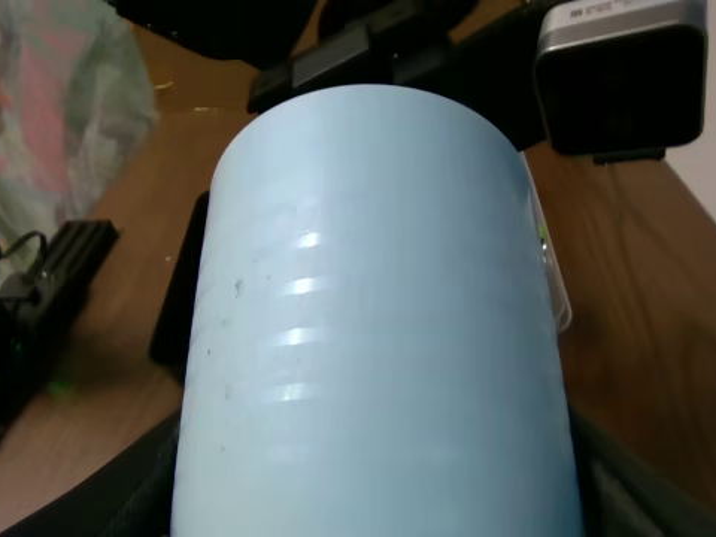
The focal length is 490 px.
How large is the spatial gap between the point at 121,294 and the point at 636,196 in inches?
26.10

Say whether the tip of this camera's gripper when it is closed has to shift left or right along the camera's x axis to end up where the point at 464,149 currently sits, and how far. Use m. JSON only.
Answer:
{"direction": "right", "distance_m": 0.018}

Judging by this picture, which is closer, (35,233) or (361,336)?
(361,336)

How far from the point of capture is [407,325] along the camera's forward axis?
0.222 feet

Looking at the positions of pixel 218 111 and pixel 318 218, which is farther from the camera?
pixel 218 111

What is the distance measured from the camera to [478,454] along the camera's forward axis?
0.063 meters

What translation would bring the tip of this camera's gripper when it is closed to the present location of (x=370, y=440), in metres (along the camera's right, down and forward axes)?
(0.001, -0.012, -0.033)

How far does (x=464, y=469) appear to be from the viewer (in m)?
0.062

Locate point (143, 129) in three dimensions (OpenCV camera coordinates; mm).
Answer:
(-434, -284, 984)

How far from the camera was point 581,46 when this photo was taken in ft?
0.426

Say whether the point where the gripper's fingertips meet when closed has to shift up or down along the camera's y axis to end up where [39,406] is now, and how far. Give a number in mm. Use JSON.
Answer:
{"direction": "down", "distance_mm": 94}

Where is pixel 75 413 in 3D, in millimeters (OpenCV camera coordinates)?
(-258, 133, 443)

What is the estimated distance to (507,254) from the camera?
81 mm

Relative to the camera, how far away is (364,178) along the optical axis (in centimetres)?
7.7

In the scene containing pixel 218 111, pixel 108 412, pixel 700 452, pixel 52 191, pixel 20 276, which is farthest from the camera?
pixel 52 191

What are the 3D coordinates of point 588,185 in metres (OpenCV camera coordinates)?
(0.320, -0.115, 0.664)

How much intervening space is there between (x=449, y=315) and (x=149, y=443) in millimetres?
49

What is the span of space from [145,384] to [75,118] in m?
0.771

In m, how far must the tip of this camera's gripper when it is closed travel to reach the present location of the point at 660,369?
0.449

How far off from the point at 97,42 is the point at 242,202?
100.4 cm

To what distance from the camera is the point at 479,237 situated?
3.08 inches

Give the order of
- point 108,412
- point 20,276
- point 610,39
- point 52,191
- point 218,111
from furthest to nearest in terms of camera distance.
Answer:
point 52,191
point 218,111
point 20,276
point 108,412
point 610,39

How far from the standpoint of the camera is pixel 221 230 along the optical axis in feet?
0.288

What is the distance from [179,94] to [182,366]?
64.8 centimetres

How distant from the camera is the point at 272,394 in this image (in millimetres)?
66

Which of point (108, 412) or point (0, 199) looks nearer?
point (108, 412)

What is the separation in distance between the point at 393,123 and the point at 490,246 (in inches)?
1.04
